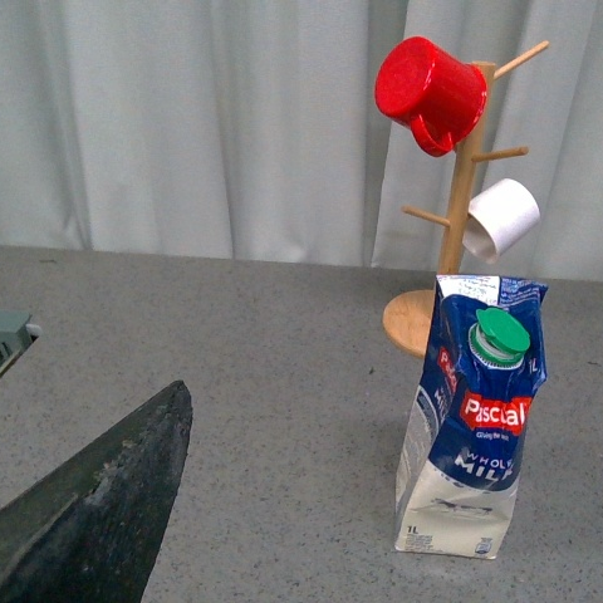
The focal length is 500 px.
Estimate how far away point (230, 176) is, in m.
0.659
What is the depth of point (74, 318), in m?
0.578
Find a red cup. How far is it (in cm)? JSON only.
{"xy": [432, 93], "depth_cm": 39.2}
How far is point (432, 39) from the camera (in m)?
0.550
